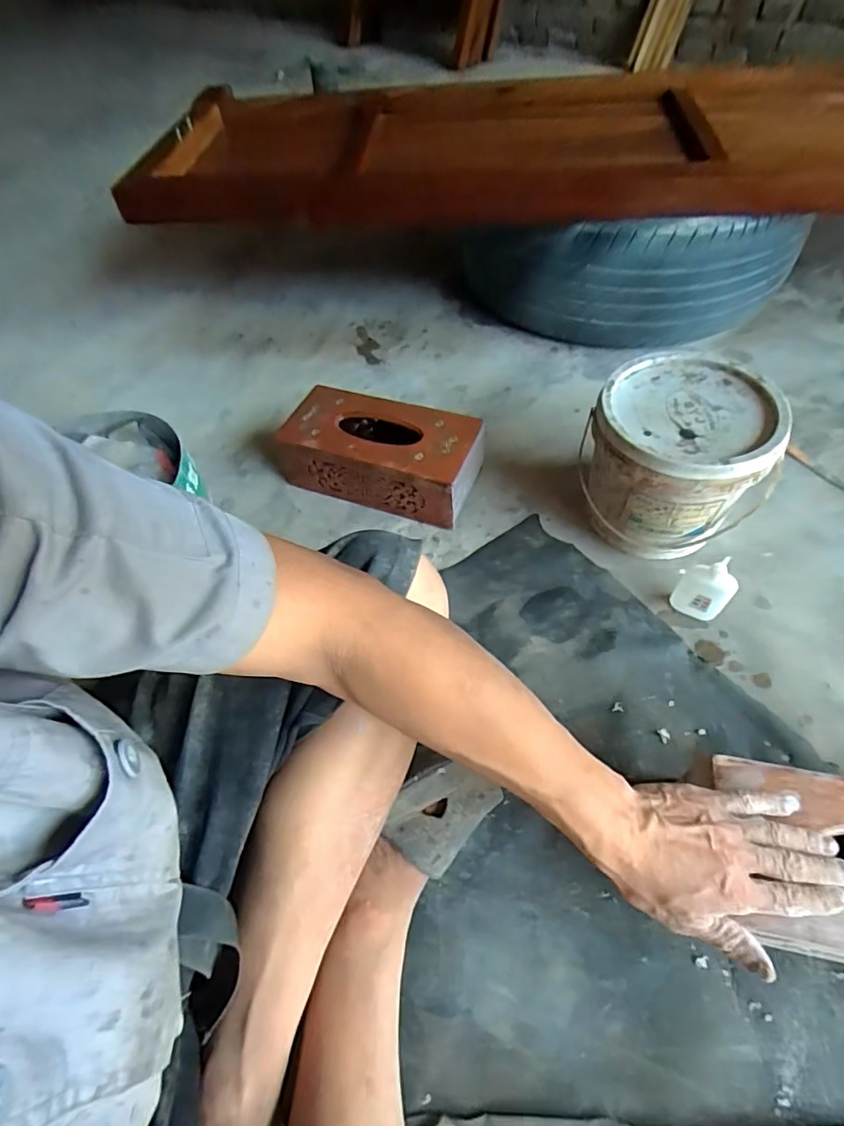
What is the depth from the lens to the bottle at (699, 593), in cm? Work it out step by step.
Edges: (729, 557), (682, 614)
Physical span across the view ≈ 8.3 cm
Apparent span = sqrt((729 - 682)^2 + (614 - 557)^2) = 74 px
Focal length ≈ 520 px
Depth = focal length * physical span / apparent span = 520 * 8.3 / 74 = 58.3 cm
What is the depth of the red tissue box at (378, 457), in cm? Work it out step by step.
Edges: (275, 431), (474, 481)
Physical span across the view ≈ 28.9 cm
Apparent span = sqrt((474 - 275)^2 + (481 - 431)^2) = 205 px
Depth = focal length * physical span / apparent span = 520 * 28.9 / 205 = 73.3 cm
